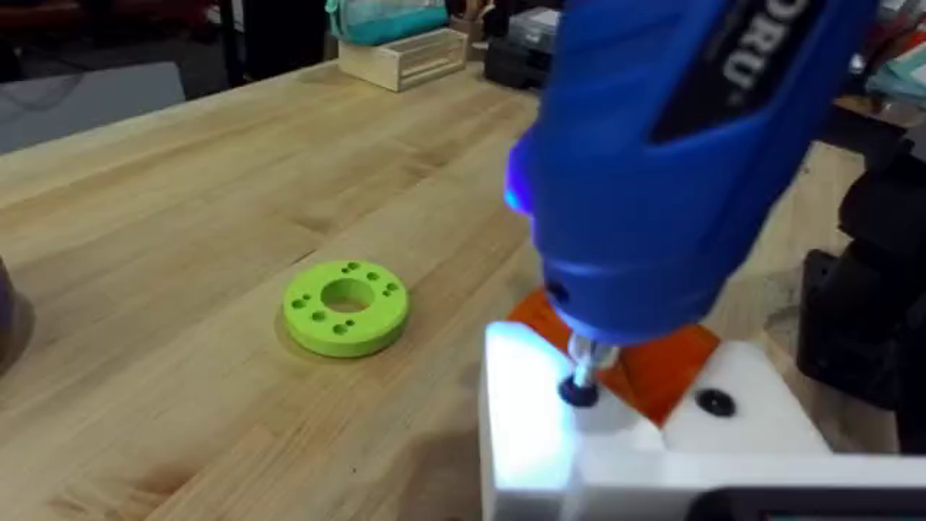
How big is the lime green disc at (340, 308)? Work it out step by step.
True span ≈ 8.5 cm
Opposite edges: (284, 308), (407, 308)
Span in pixels = 407 − 284 = 123 px
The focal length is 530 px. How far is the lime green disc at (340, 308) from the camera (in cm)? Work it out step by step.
Distance from the camera = focal length × true span ÷ span in pixels = 530 × 8.5 ÷ 123 = 36.6 cm
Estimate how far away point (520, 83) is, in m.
0.836
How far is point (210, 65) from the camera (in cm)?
219.9
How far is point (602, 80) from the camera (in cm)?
8.1
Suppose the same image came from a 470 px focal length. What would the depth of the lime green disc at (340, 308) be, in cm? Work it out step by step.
Distance from the camera = focal length × true span ÷ span in pixels = 470 × 8.5 ÷ 123 = 32.5 cm
